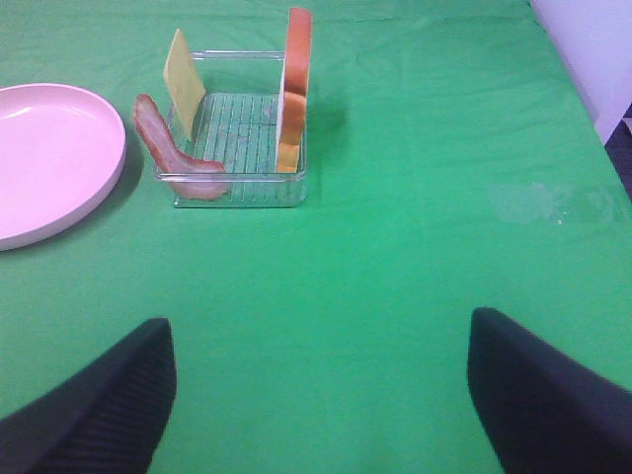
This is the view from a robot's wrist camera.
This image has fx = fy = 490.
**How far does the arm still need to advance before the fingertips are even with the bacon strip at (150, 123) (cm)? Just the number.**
32.5

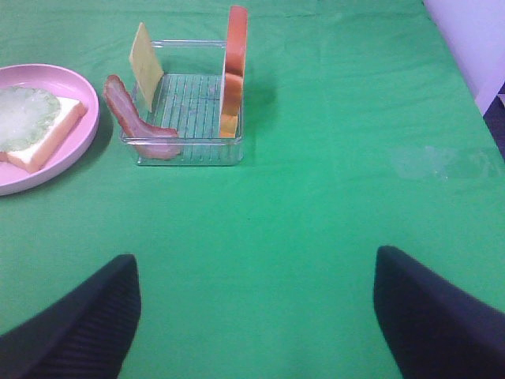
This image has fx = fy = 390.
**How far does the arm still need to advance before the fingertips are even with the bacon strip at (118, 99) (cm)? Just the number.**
32.5

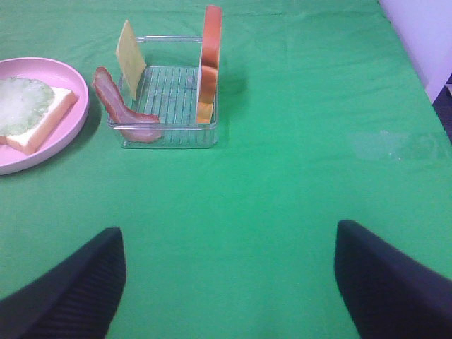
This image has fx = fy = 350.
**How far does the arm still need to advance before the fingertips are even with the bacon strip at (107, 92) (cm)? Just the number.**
32.6

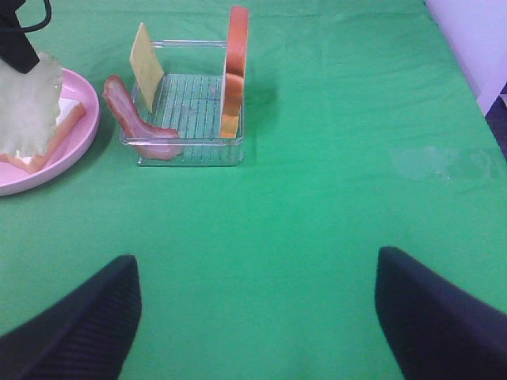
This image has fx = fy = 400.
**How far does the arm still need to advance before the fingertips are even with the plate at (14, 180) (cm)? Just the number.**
31.1

